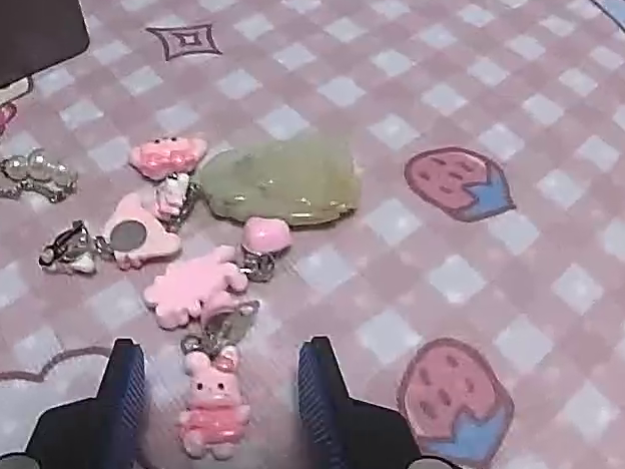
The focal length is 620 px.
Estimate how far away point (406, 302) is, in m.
0.148
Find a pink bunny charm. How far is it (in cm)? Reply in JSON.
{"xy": [215, 414], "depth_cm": 13.5}
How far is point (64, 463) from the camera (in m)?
0.079
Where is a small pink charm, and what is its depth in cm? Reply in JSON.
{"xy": [204, 283], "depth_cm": 15.1}
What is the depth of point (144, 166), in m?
0.180
